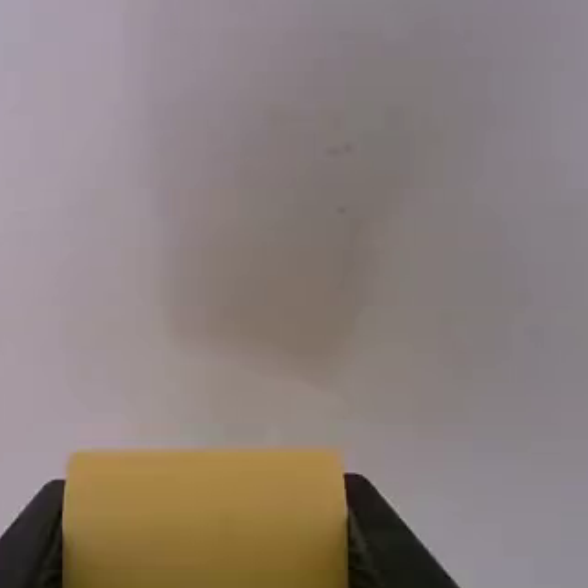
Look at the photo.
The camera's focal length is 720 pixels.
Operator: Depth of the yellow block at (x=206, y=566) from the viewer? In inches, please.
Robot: 3.0 inches
